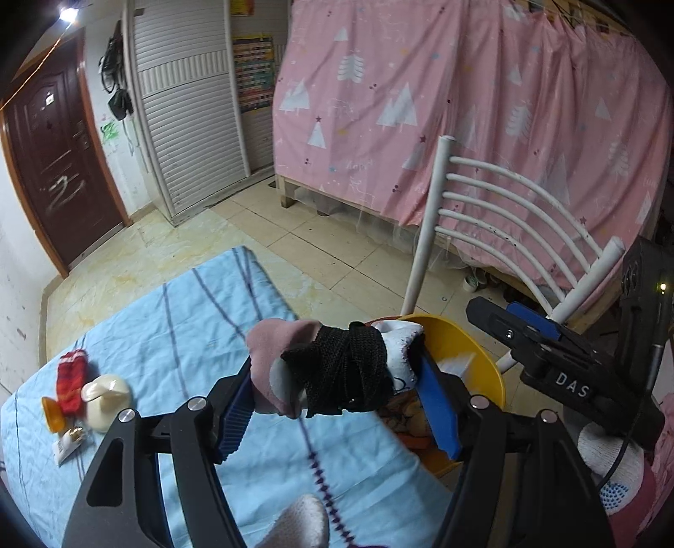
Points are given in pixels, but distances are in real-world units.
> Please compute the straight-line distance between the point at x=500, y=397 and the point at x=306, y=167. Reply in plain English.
In the real scene, the point at x=500, y=397 and the point at x=306, y=167 are separated by 1.44 metres, point to point.
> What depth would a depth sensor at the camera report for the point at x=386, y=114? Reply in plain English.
The camera sees the point at x=386, y=114 at a depth of 0.98 metres.
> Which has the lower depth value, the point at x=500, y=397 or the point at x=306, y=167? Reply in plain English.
Of the point at x=500, y=397 and the point at x=306, y=167, the camera is closer to the point at x=500, y=397.
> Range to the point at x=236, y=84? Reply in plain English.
Relative to the camera, the point at x=236, y=84 sits at a depth of 1.38 metres.
